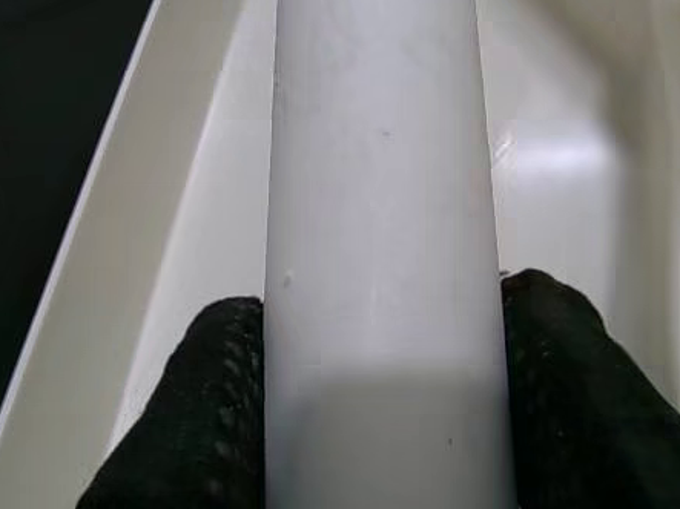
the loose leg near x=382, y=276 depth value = 77 mm
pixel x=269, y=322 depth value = 85 mm
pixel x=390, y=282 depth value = 77 mm
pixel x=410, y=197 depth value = 82 mm
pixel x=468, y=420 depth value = 73 mm
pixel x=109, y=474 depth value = 60 mm
